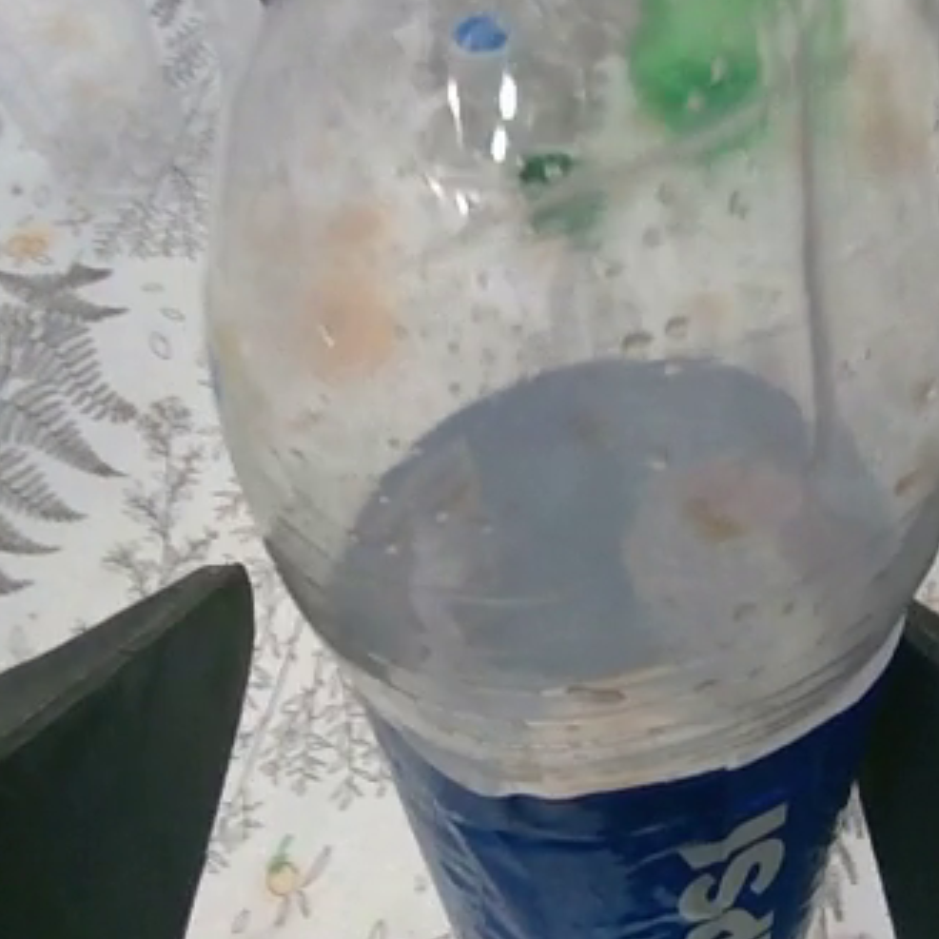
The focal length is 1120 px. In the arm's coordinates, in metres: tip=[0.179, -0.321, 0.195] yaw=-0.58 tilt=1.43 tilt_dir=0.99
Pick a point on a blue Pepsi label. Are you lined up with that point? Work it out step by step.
Blue Pepsi label: at (646, 880)
Going straight down, the gripper lands at: (540, 596)
Gap right in the picture ≈ 0.011 m
Gap up in the picture ≈ -0.042 m
Picture right, in the arm's axes = (cos(yaw), sin(yaw)) = (cos(-0.58), sin(-0.58)) = (0.836, -0.548)
Picture up, in the arm's axes = (-sin(yaw), cos(yaw)) = (0.548, 0.836)
Move = gap right × picture right + gap up × picture up = 0.011 × (0.836, -0.548) + (-0.042) × (0.548, 0.836) = (-0.014, -0.041) m
Target = tip + move = (0.179, -0.321) + (-0.014, -0.041) = (0.165, -0.362) m
Length of the move = √((-0.014)² + (-0.041)²) = 0.043 m
Lined up (within 0.02 m)? 0.043 ≥ 0.02, so no
